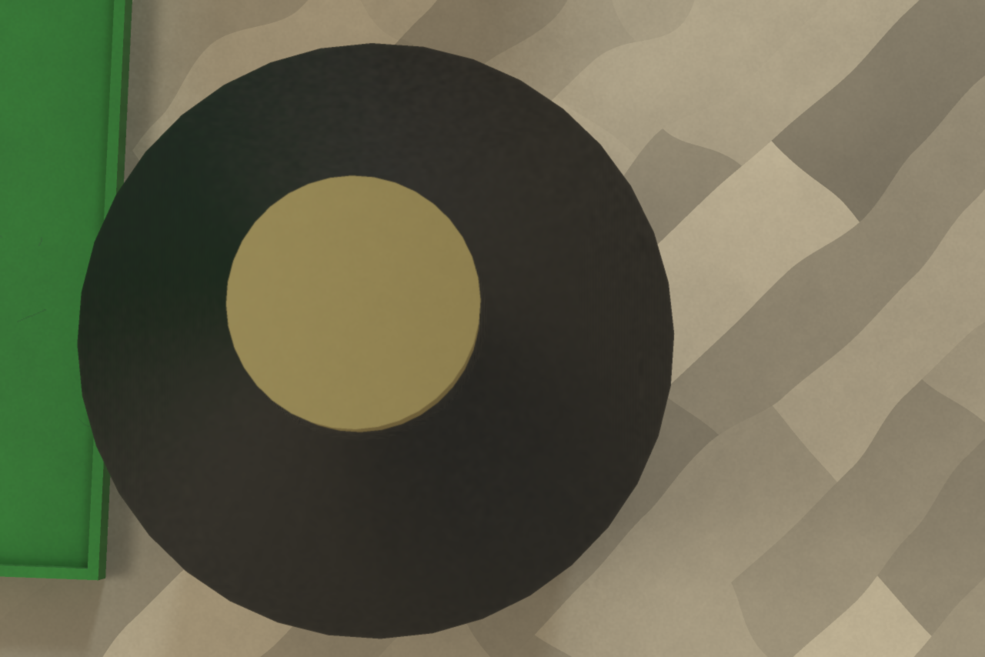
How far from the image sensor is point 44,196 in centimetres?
62.3

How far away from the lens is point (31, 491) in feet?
2.032

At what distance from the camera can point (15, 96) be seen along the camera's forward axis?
62.5cm

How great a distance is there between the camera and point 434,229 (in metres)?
0.315

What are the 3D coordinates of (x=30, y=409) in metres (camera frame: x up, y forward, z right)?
(-0.019, 0.620, -0.108)

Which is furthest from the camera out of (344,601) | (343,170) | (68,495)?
(68,495)

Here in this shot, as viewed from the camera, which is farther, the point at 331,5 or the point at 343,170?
the point at 331,5

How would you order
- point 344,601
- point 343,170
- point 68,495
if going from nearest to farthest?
point 343,170
point 344,601
point 68,495

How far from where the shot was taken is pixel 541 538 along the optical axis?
37.9cm

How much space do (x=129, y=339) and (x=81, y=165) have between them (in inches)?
10.16

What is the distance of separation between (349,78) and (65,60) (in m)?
0.258

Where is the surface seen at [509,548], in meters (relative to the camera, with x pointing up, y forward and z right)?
(-0.031, 0.376, 0.002)

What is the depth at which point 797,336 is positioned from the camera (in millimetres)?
626

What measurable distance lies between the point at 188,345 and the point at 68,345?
273 mm

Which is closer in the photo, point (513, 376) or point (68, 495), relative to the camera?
point (513, 376)

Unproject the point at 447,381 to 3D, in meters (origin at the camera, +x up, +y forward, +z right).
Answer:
(-0.006, 0.314, -0.005)

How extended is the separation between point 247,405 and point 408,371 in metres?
0.038

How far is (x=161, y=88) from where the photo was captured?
2.061 feet

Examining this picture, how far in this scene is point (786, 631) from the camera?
2.041ft

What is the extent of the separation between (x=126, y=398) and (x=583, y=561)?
0.854ft

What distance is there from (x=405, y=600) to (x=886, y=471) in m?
0.266

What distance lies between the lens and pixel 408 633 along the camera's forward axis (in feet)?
1.277
